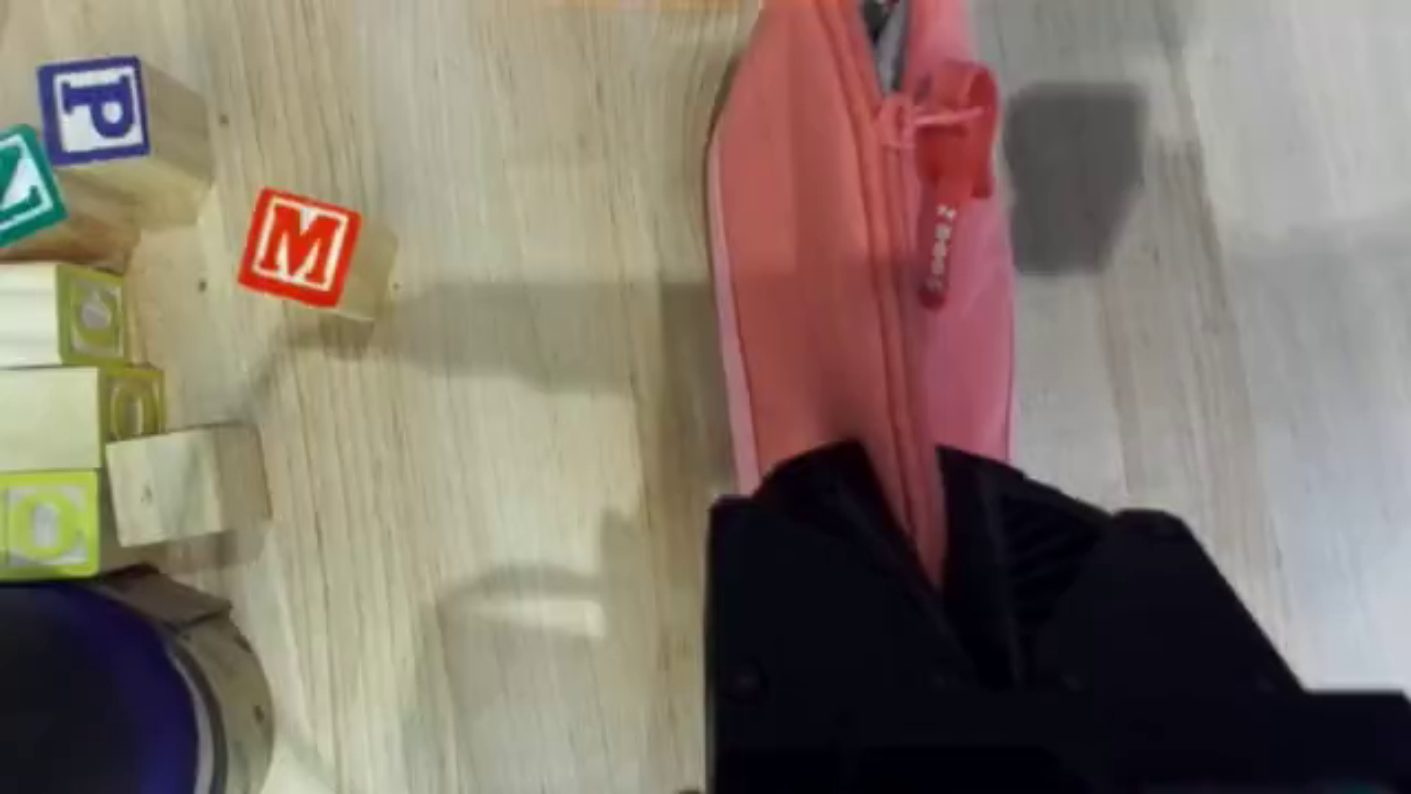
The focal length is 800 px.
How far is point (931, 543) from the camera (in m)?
0.170
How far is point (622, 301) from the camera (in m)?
0.261
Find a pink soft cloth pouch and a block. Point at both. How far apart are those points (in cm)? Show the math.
Pink soft cloth pouch: at (860, 232), depth ≈ 17.8 cm
Block: at (320, 254), depth ≈ 22.8 cm
Gap in the image plane ≈ 14.4 cm
Depth gap = 22.8 - 17.8 = 5.0 cm
Total distance = √(gap in the image plane² + depth gap²) = √(14.4² + 5.0²) = 15.2 cm
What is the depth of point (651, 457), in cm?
26.0
